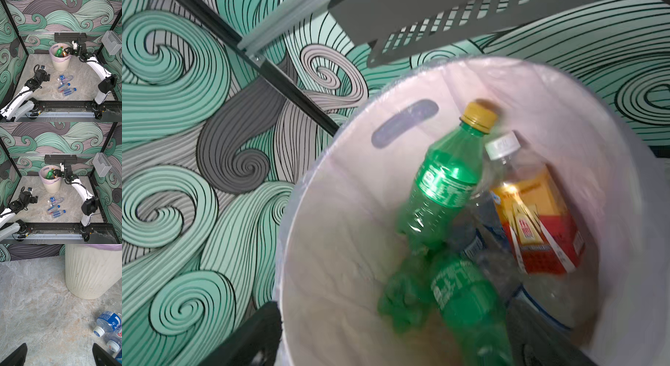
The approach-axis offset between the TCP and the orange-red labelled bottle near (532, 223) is 13.0cm.
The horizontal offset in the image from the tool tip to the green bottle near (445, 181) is 5.6cm to the right.
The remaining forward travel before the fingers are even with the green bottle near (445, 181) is 15.3cm.
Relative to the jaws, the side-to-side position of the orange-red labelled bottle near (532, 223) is 13.8cm to the right.
